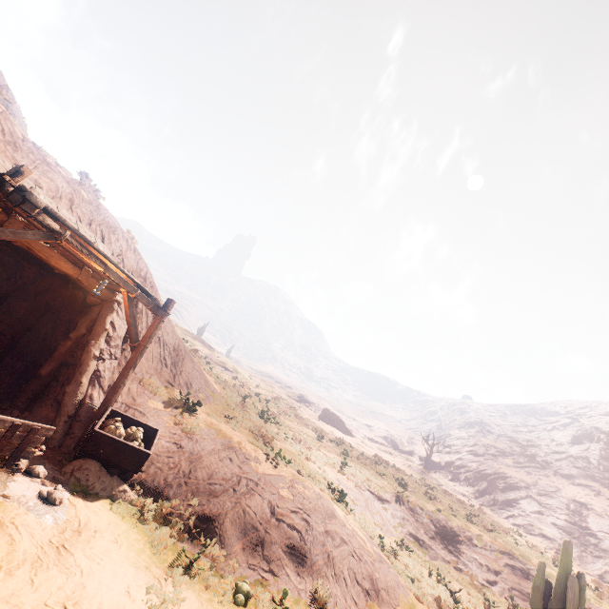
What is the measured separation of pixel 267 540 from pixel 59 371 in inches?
314

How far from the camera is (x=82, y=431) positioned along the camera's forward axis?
8453 mm

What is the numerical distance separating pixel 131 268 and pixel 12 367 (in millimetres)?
5178

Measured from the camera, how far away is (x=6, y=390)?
9.94 metres

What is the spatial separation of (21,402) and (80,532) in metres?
5.35

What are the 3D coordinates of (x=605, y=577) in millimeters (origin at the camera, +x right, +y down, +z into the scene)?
(28219, 25544, 28531)

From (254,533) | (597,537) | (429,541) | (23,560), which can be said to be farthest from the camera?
(597,537)

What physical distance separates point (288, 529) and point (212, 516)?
2086 mm

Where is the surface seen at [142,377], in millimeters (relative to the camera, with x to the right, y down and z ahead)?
(-5977, 2682, 11219)

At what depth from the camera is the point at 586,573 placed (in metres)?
28.4

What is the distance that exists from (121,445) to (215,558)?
136 inches

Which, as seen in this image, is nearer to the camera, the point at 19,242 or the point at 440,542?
the point at 19,242

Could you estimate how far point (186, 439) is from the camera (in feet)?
31.5

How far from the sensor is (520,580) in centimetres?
1709

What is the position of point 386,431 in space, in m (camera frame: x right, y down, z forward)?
(18.16, 28.03, 67.19)

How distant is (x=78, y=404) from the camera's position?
8617mm

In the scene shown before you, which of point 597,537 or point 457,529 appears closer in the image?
point 457,529

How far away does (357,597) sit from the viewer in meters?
8.00

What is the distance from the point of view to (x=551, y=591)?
479 inches

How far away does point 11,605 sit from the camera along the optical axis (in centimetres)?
371

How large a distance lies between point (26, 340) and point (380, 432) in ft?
219

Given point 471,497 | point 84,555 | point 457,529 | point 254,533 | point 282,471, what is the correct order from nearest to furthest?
point 84,555 < point 254,533 < point 282,471 < point 457,529 < point 471,497

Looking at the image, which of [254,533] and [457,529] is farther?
[457,529]
